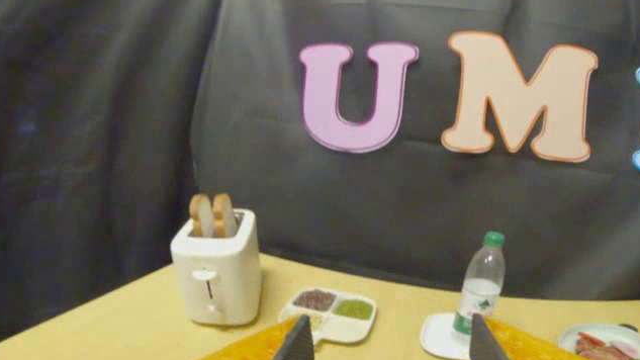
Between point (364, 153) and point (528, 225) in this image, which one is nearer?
point (528, 225)

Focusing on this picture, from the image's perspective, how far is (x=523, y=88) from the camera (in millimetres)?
583

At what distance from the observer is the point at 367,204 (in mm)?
773

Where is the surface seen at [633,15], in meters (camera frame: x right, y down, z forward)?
(0.701, -0.486, 0.418)

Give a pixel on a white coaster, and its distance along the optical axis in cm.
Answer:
(441, 340), 46.0 cm

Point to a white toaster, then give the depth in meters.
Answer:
(216, 279), 0.490 meters

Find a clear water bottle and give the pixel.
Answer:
(481, 284)

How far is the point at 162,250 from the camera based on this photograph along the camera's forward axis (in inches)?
36.85

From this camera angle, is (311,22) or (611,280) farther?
(311,22)

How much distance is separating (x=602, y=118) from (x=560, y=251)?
35.9 centimetres

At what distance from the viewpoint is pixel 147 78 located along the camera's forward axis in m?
0.837

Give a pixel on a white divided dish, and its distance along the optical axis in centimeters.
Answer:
(335, 315), 53.2 centimeters

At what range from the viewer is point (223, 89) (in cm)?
92.5

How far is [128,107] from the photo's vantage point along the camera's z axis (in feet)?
2.692

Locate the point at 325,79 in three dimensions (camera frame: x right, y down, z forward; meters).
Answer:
(0.003, -0.284, 0.788)

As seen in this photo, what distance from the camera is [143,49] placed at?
803mm

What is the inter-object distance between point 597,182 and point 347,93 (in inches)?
24.54

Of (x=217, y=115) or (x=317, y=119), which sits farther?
(x=217, y=115)

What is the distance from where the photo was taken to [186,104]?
0.941 m

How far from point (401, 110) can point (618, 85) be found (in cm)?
51.3

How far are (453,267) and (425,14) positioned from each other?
0.695m
